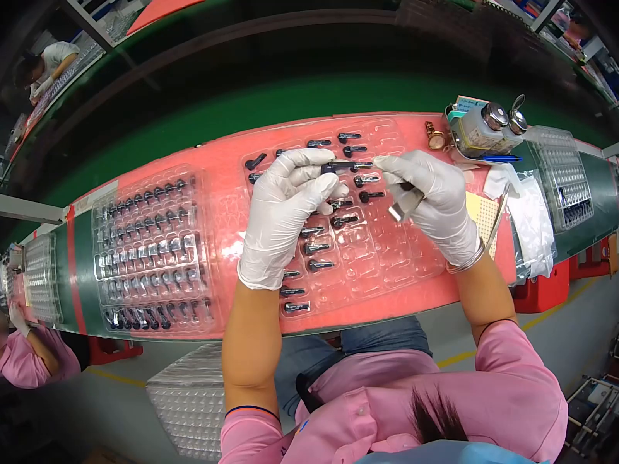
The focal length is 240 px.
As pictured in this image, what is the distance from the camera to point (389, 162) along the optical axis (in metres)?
0.212

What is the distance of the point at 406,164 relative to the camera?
0.667 ft

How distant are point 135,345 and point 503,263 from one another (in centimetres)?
172.8

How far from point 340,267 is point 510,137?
0.341 m

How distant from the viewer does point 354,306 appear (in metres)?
0.330

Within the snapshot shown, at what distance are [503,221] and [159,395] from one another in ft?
2.767

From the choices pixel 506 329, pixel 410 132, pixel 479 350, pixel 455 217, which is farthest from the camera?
pixel 410 132

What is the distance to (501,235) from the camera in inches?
12.99

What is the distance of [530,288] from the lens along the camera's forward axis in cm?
62.1

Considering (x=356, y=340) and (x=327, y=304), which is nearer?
(x=327, y=304)

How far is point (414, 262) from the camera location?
1.049ft

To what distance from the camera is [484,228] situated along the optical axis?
33.3 centimetres

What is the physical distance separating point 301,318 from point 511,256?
39.7 centimetres

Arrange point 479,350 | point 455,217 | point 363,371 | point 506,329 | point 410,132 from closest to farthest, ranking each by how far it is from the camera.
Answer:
1. point 455,217
2. point 506,329
3. point 479,350
4. point 410,132
5. point 363,371

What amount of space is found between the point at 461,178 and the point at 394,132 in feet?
0.566

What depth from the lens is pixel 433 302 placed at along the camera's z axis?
1.079ft

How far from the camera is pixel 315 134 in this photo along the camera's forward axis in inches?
13.21

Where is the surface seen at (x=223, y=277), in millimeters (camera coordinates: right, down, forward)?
(-130, 68, 343)

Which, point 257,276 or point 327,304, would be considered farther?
point 327,304

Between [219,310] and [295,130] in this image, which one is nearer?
[219,310]

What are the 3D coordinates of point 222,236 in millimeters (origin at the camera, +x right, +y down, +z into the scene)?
(-133, 7, 350)

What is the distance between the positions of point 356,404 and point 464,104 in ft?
1.563

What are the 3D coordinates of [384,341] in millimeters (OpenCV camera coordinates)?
(170, 246, 481)
